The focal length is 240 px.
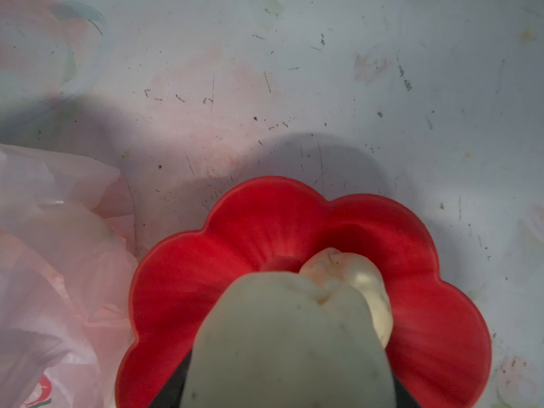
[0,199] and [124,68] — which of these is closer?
[0,199]

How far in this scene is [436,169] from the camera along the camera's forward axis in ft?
0.662

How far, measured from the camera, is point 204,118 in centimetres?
21.5

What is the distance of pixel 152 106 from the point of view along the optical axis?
218mm

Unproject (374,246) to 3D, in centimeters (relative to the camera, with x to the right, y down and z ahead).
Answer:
(7.7, 3.0, 17.4)

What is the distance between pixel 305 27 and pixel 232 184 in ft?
0.470

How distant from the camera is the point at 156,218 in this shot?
0.217m

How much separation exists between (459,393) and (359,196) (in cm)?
14.5

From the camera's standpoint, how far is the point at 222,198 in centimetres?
16.1

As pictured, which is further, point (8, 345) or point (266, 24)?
point (266, 24)

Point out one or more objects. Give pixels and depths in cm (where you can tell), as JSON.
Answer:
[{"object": "smooth cream fruit", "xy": [284, 341]}, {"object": "scalloped red dish", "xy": [263, 225], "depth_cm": 18.6}]

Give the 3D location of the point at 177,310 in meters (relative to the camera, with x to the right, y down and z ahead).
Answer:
(-0.075, 0.079, 0.187)

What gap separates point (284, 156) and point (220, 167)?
5.8cm

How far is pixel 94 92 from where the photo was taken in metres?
0.221

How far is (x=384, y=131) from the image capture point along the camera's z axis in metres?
0.205

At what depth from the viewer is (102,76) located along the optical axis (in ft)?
0.725

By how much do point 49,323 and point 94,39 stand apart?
0.733ft

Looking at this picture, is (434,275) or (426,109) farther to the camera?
(426,109)
